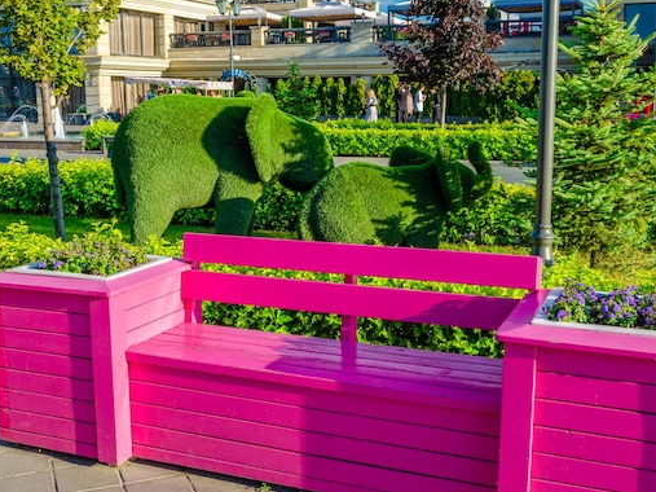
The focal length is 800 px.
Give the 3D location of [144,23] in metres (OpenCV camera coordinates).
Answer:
(-9.97, -12.04, 43.11)

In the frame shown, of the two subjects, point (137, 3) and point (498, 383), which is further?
point (137, 3)

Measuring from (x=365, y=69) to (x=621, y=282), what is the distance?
34.0 metres

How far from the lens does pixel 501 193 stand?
10388mm

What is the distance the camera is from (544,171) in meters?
5.93

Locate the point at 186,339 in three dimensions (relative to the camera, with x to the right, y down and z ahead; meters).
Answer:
(-0.82, 0.54, 4.62)

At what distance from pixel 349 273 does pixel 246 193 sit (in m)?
3.40

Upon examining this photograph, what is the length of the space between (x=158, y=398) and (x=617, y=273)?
16.1 feet

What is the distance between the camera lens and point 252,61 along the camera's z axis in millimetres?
41646

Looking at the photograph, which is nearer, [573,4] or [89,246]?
[89,246]

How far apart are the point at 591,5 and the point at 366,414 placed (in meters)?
5.03

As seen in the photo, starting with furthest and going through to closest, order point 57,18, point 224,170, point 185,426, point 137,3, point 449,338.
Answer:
point 137,3 > point 57,18 > point 224,170 > point 449,338 > point 185,426

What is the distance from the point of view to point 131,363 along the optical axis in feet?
14.4

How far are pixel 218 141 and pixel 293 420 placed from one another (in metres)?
4.35

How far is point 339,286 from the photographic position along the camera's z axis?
457 centimetres

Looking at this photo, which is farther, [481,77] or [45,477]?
[481,77]

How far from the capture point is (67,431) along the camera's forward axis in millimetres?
4525

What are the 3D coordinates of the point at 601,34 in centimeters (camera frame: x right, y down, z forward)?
(246, -191, 723)

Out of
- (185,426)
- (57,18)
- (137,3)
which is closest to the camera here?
(185,426)

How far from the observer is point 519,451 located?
3.47 meters

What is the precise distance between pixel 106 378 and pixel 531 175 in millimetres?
5225

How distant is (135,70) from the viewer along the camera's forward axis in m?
41.9

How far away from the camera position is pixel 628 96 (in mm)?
7249
